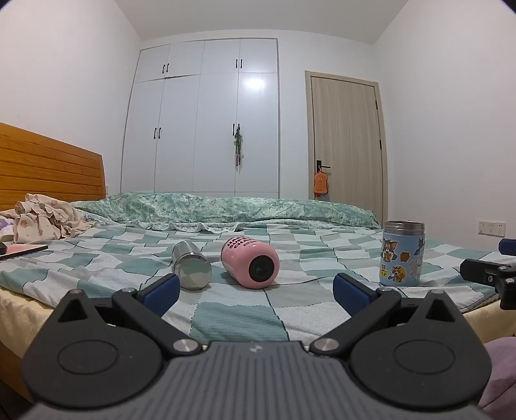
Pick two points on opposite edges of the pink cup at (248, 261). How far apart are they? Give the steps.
Actual size: about 7.7 cm
Edges: (241, 285), (256, 240)
Apparent size = sqrt((256 - 241)^2 + (285 - 240)^2) = 47 px
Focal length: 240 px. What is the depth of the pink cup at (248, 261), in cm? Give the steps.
Distance from the camera = focal length * actual size / apparent size = 240 * 7.7 / 47 = 39.3 cm
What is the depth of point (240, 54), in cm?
225.1
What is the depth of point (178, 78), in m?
2.250
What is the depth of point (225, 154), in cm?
229.7
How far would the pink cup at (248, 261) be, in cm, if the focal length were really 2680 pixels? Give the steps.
Distance from the camera = focal length * actual size / apparent size = 2680 * 7.7 / 47 = 439.1 cm
